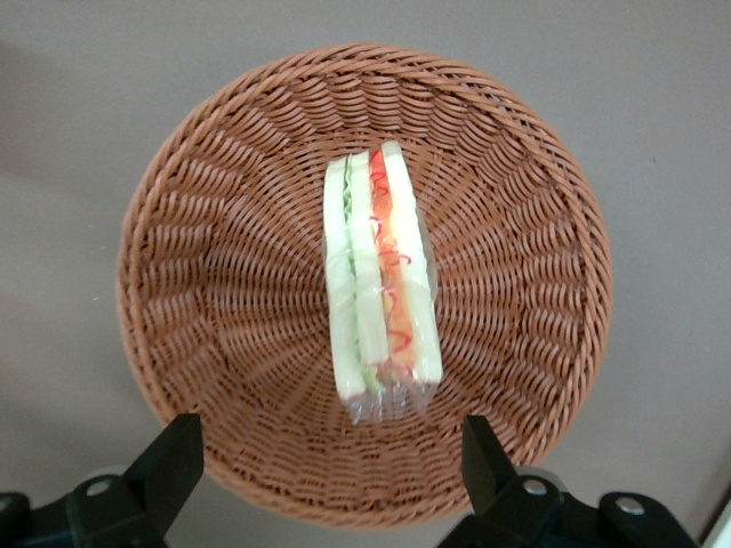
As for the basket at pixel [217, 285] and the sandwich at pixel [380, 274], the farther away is the basket.
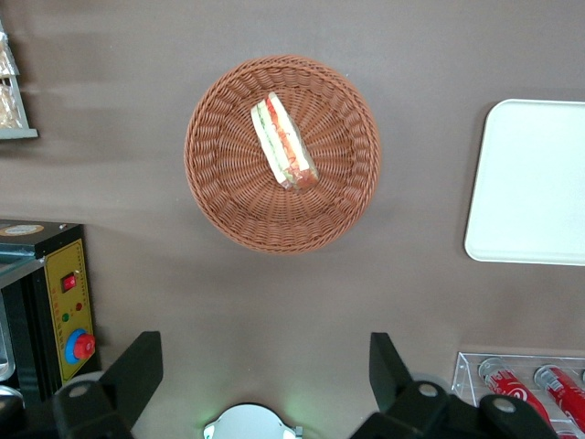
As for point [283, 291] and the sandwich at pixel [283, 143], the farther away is point [283, 291].
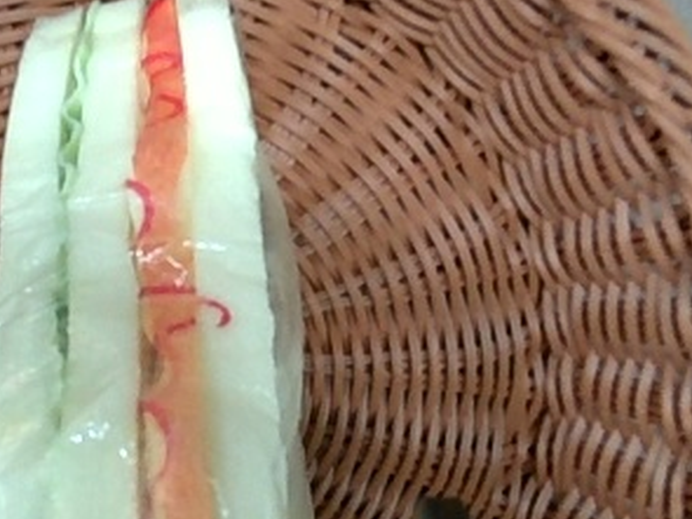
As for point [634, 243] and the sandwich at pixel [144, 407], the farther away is point [634, 243].
